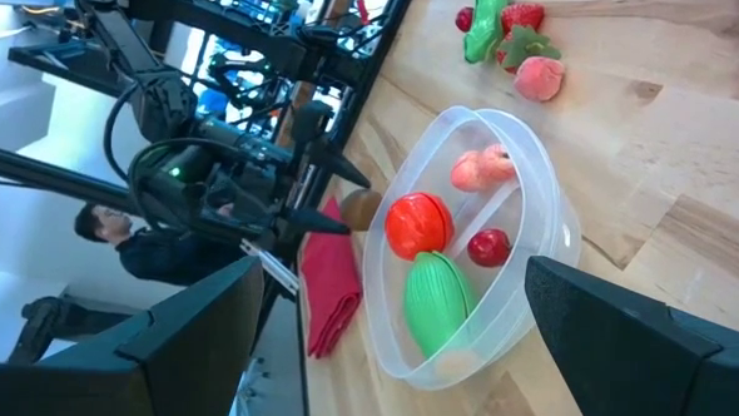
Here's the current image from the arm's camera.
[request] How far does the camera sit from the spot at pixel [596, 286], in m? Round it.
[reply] 0.09 m.
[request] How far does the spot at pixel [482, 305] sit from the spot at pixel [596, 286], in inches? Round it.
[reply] 5 in.
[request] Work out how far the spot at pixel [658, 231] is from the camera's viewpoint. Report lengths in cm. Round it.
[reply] 19 cm.
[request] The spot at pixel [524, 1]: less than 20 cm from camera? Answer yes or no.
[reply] No.
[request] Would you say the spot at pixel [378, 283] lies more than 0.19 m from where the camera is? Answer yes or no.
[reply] Yes.
